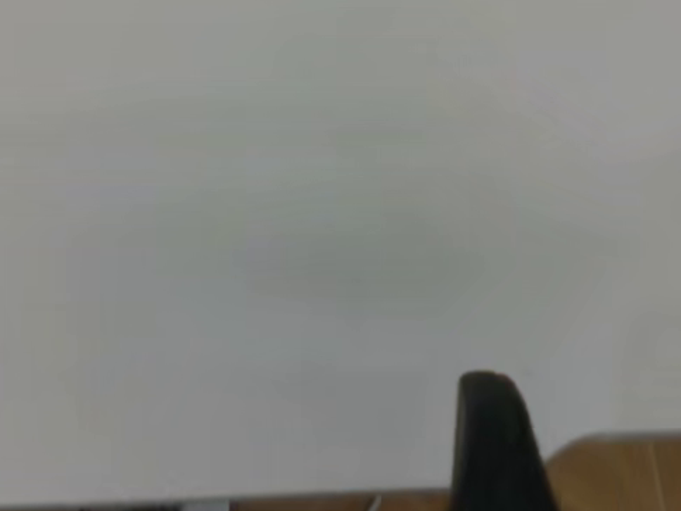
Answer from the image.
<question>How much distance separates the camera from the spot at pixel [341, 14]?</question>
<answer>53.6 centimeters.</answer>
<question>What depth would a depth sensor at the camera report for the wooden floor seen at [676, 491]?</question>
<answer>126.9 centimeters.</answer>
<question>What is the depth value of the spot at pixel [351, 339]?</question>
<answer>46.9 centimeters.</answer>
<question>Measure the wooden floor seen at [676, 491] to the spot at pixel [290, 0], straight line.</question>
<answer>102.8 centimeters.</answer>
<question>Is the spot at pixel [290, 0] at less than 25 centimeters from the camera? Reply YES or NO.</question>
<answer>NO.</answer>
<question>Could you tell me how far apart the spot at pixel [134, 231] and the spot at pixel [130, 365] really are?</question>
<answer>7.6 centimeters.</answer>
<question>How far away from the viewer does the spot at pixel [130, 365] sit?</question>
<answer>46.5 centimeters.</answer>
